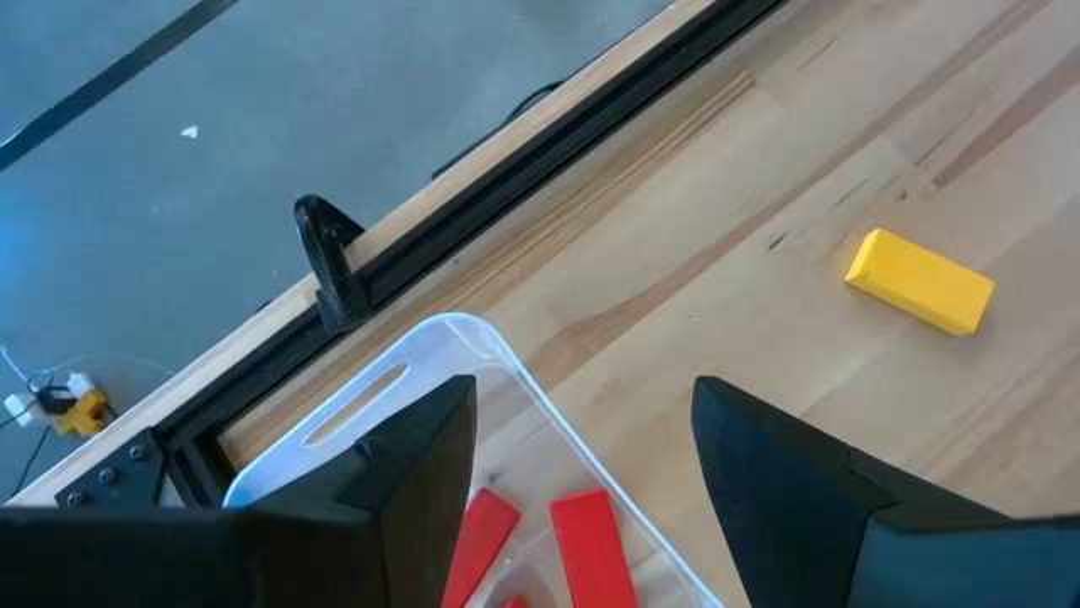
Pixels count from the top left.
- Judging from the image, how far is the red block at x=583, y=517 from the yellow block at x=901, y=272 in cm? Number only.
= 20.2
- Quick check: the yellow block at x=901, y=272 wider than 1cm?
= Yes
